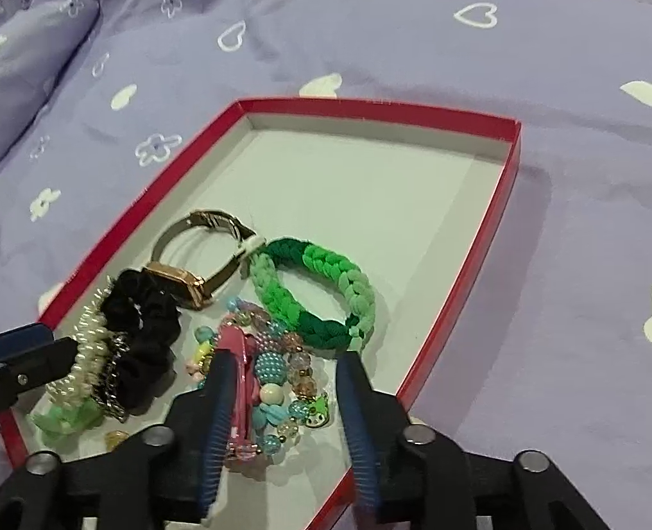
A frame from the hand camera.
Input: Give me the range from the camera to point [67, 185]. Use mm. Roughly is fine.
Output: 318
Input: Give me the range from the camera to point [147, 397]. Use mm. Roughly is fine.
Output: 175
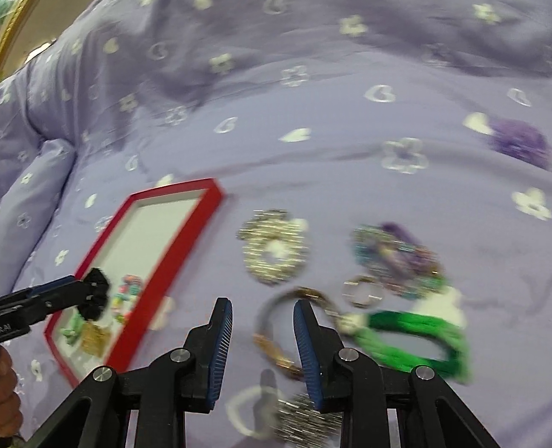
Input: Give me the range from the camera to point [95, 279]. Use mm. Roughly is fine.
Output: 296
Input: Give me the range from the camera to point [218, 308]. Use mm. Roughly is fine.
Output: 107
